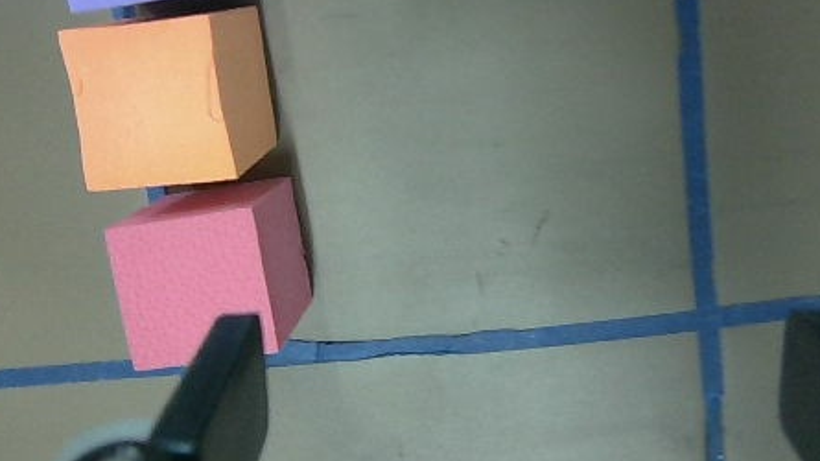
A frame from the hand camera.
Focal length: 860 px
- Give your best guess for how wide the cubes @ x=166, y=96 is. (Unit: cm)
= 8
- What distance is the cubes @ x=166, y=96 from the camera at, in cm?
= 32
